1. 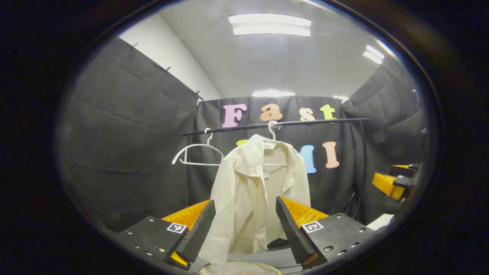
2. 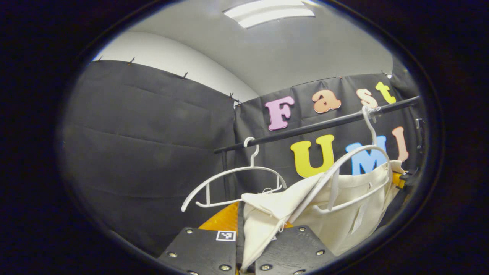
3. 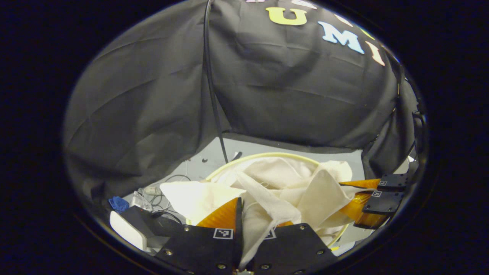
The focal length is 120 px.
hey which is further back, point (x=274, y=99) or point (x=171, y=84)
Point (x=274, y=99).
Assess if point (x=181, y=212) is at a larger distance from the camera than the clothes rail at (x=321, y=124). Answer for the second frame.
Yes.
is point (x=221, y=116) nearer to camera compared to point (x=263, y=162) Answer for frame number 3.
No.
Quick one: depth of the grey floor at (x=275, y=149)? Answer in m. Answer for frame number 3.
0.832 meters.
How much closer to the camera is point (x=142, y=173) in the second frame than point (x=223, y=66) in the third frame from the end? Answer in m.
1.700 meters.
